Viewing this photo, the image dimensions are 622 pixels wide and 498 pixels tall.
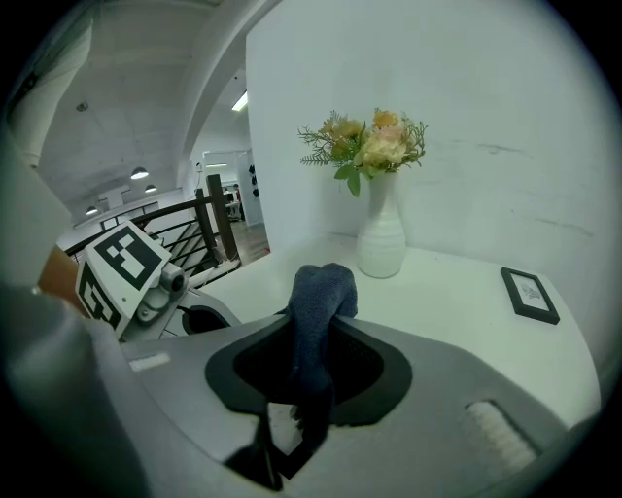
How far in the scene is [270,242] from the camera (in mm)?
899

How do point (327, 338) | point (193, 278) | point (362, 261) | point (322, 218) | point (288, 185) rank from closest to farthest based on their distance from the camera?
point (327, 338), point (362, 261), point (322, 218), point (288, 185), point (193, 278)

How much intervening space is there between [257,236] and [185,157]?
8.648 feet

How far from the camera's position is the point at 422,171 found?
30.1 cm

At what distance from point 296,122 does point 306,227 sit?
0.439m

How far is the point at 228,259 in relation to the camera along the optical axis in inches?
75.21

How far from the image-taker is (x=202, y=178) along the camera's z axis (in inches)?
123.99

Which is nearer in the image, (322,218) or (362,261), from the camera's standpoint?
(362,261)

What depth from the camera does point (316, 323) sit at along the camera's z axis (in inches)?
3.70

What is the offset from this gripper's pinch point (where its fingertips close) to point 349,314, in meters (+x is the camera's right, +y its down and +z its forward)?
(0.039, 0.005, 0.009)

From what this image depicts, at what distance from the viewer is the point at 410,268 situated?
292mm

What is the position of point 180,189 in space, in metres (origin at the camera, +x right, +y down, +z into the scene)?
(-5.339, -2.291, 4.579)

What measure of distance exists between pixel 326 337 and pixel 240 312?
0.670 ft

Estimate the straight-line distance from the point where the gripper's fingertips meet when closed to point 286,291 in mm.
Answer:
184

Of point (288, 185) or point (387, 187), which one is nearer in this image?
point (387, 187)

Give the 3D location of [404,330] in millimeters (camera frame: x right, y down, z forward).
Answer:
(130, 118, 168)

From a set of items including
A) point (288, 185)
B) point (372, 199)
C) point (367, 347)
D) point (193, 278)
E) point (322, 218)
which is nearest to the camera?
point (367, 347)

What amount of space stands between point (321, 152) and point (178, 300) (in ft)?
0.963

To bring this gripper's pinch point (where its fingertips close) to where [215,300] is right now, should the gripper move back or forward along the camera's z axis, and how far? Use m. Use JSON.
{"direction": "forward", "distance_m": 0.057}

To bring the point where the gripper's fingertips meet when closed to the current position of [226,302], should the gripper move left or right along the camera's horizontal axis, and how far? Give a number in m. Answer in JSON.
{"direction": "left", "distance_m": 0.163}

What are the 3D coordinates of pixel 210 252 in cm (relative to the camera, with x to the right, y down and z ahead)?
(-133.0, 9.2, 171.1)

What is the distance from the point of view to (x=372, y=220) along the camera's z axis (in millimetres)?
251

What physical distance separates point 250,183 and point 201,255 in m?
2.928

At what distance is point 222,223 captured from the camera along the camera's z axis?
5.637 ft

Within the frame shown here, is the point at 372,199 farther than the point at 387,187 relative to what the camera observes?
Yes

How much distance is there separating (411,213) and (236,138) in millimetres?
4976

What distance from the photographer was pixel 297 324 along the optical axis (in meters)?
0.096
